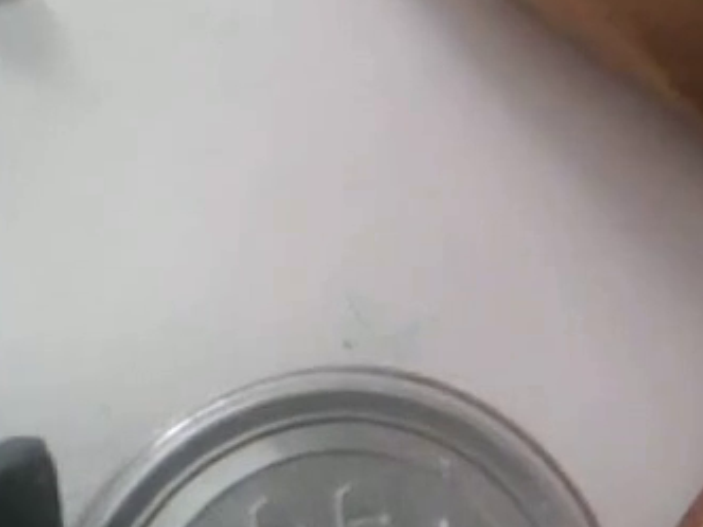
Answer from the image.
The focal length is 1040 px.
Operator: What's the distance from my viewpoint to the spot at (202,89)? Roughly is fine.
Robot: 30 cm
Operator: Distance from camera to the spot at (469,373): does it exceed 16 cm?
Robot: yep
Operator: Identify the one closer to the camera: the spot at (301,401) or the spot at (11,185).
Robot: the spot at (301,401)
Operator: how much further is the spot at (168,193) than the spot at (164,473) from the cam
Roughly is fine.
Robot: 16 cm
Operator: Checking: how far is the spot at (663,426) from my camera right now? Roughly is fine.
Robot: 27 cm
